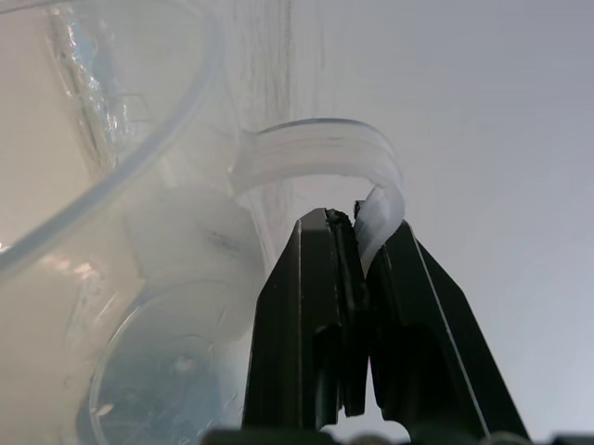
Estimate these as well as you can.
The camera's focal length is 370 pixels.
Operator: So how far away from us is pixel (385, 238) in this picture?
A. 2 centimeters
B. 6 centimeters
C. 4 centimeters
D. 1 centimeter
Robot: B.
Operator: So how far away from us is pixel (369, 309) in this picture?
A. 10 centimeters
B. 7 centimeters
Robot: B.
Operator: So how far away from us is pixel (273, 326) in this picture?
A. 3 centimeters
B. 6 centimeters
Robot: B.
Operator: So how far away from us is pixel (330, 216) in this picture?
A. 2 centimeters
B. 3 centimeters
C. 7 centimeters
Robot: C.
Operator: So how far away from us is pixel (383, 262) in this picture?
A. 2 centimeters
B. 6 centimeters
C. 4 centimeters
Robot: B.
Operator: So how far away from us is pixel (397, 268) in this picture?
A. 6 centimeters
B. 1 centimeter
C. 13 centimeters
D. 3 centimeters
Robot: A.
